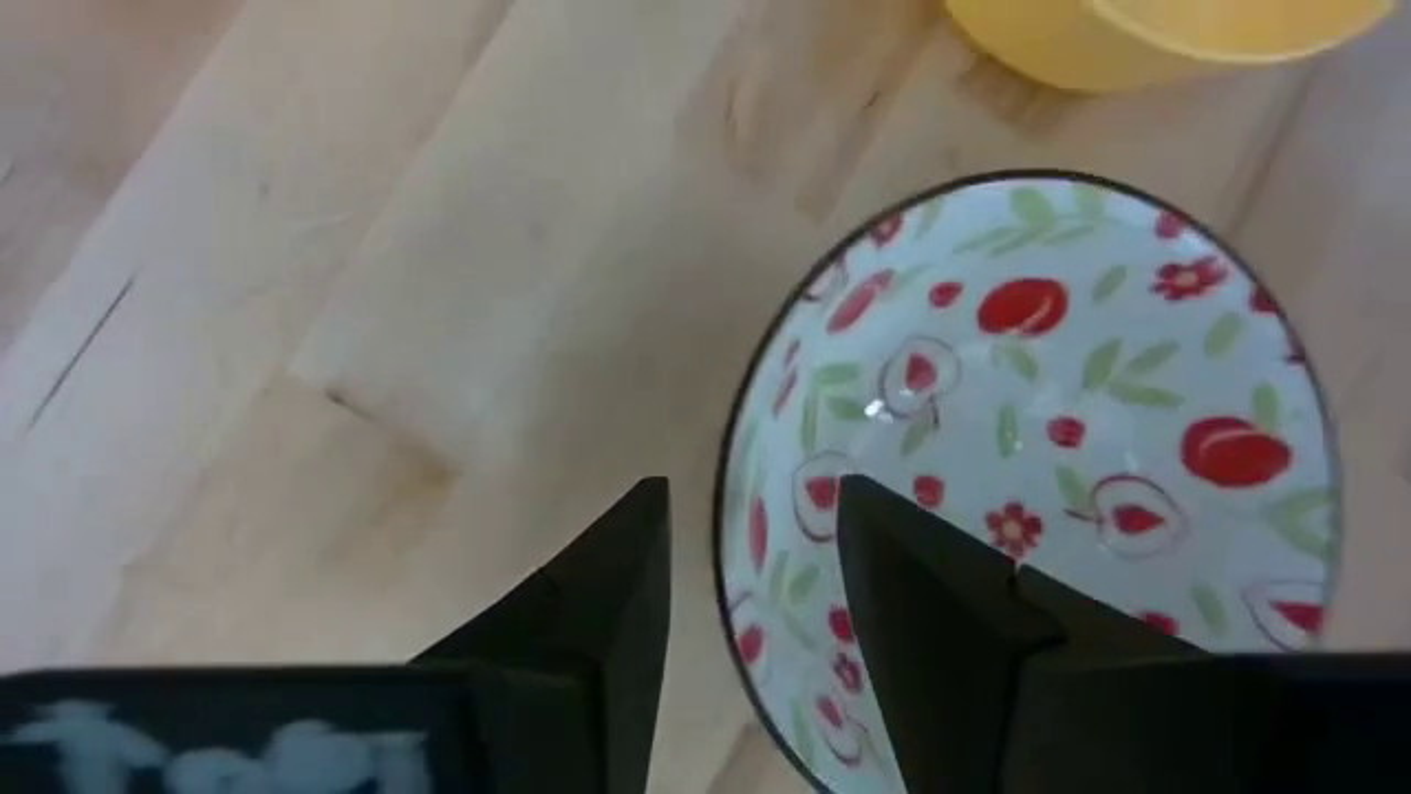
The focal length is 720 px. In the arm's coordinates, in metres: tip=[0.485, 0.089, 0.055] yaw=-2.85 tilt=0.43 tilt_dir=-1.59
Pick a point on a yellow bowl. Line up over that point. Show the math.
Yellow bowl: at (1090, 45)
Spot straight below the gripper: (713, 489)
Offset right in the image ≈ 0.077 m
Offset up in the image ≈ 0.096 m
Image right, in the arm's axes = (cos(yaw), sin(yaw)) = (cos(-2.85), sin(-2.85)) = (-0.958, -0.287)
Image up, in the arm's axes = (-sin(yaw), cos(yaw)) = (0.287, -0.958)
Move = offset right × image right + offset up × image up = 0.077 × (-0.958, -0.287) + 0.096 × (0.287, -0.958) = (-0.046, -0.114) m
Target = tip + move = (0.485, 0.089) + (-0.046, -0.114) = (0.439, -0.025) m
Distance to move = √((-0.046)² + (-0.114)²) = 0.123 m
Lined up before the move (within 0.02 m)? 0.123 ≥ 0.02, so no
